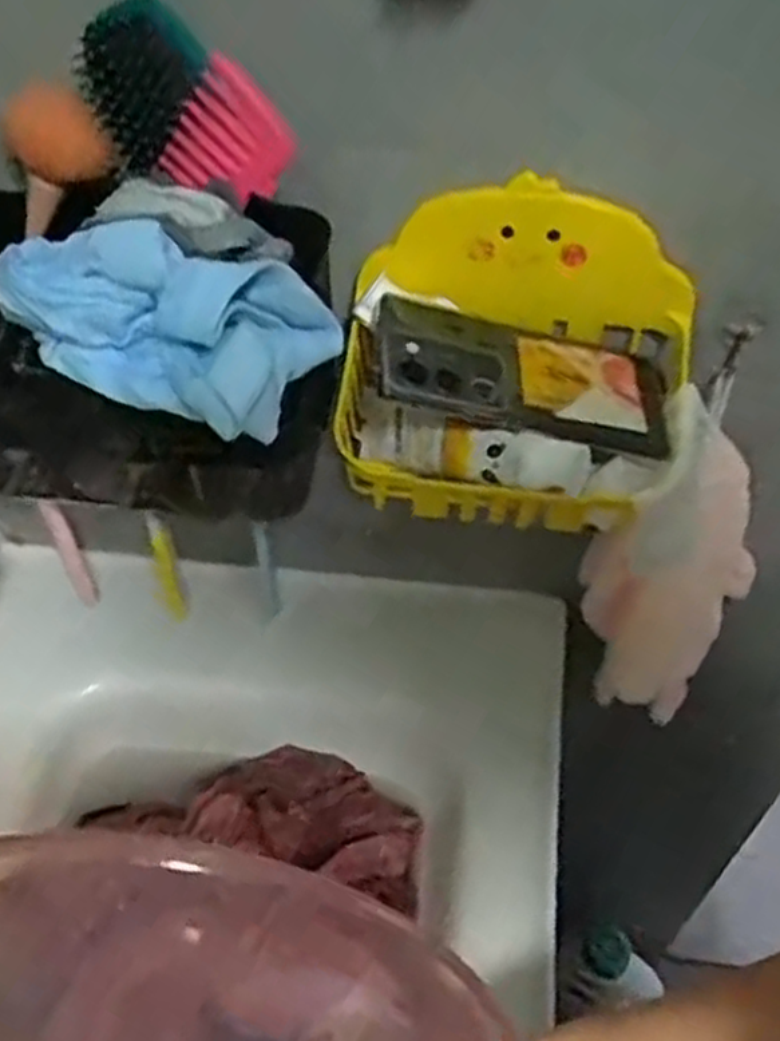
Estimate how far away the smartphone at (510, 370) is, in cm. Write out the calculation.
Opposite edges: (371, 346), (665, 418)
Real size parallel to the image plane: about 16.7 cm
Size in pixels = sqrt((665 - 371)^2 + (418 - 346)^2) = 303 px
Focal length: about 990 px
Depth = focal length * real size / size in pixels = 990 * 16.7 / 303 = 54.6 cm
